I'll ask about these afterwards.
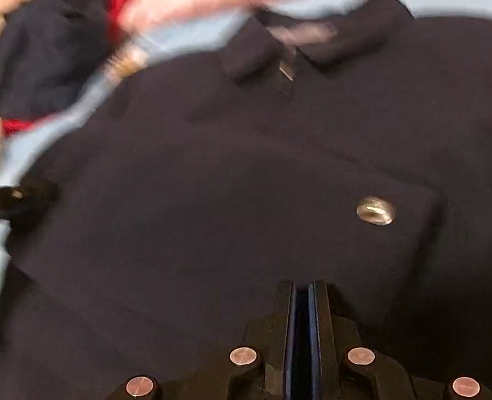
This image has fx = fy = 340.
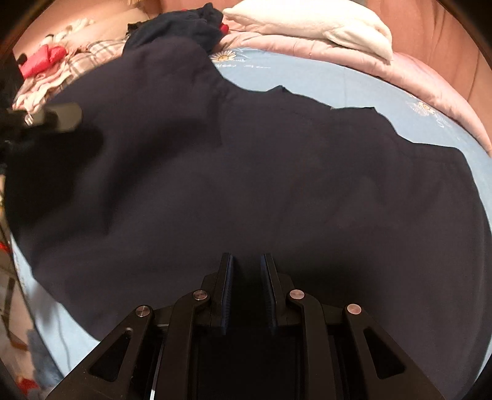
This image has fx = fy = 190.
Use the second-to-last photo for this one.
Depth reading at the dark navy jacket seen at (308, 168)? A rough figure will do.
16 centimetres
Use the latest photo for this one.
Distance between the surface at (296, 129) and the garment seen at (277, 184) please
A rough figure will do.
7 centimetres
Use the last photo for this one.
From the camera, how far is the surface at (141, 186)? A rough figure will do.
14 centimetres
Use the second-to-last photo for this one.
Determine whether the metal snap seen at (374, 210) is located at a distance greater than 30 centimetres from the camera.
nope
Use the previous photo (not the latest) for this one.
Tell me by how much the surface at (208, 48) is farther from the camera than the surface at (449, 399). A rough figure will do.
25 centimetres
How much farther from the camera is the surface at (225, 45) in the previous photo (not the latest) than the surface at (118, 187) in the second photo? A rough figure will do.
16 centimetres
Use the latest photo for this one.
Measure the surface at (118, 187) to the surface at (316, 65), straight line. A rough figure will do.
51 centimetres
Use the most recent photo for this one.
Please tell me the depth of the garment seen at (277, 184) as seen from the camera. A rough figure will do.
14 centimetres
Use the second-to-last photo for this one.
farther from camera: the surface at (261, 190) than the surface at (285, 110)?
nope
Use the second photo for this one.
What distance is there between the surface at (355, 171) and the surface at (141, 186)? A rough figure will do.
18 centimetres
